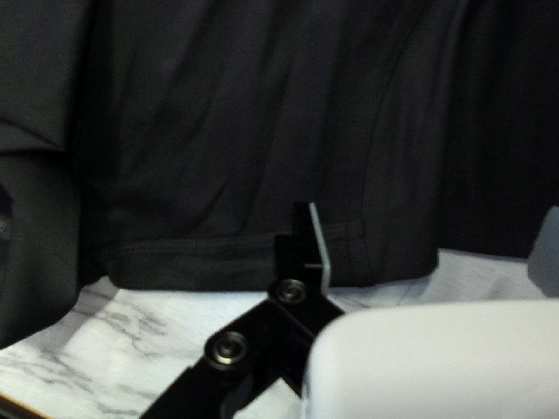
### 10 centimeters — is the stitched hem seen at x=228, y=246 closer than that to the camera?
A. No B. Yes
A.

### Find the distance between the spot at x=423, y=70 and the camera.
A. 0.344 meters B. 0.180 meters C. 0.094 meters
B.

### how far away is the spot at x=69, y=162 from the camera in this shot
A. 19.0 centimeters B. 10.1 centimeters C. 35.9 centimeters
A.

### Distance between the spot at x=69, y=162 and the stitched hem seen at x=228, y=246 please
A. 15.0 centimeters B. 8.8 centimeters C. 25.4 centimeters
B.

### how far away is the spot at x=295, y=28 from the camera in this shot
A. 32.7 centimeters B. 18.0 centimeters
B.

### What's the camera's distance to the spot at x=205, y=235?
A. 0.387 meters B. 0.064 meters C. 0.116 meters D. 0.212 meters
D.

